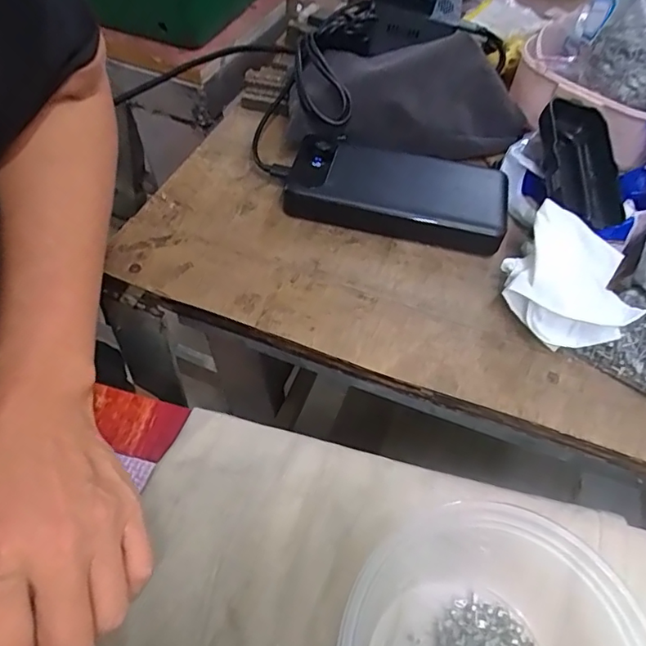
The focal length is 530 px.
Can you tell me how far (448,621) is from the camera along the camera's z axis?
26.3cm

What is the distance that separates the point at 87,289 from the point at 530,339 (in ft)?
0.86

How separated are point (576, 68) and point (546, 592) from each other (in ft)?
1.33

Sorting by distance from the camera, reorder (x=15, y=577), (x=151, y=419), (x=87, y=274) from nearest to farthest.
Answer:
(x=15, y=577) < (x=87, y=274) < (x=151, y=419)

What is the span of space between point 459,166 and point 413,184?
4.2cm

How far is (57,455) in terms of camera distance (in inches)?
9.13

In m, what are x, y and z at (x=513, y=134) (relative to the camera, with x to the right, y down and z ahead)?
(0.156, -0.155, 0.435)

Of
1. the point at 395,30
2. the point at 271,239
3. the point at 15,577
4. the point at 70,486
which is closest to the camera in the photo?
the point at 15,577

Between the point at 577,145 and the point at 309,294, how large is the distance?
246 mm

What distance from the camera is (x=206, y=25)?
1.884ft

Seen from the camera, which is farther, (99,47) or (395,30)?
(395,30)

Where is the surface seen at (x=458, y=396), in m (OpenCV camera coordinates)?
(0.079, 0.043, 0.308)

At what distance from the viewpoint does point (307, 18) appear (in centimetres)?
52.1

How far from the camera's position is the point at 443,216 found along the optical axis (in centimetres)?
36.3

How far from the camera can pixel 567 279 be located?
322 millimetres

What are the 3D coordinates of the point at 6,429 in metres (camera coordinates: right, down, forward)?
(-0.136, 0.046, 0.228)

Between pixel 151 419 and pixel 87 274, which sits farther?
pixel 151 419

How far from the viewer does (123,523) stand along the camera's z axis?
238 millimetres

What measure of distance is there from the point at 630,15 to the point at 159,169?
0.52 meters

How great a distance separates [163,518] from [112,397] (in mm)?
90

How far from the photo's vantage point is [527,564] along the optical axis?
279 millimetres

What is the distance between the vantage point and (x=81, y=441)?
246mm

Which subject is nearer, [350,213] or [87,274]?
[87,274]
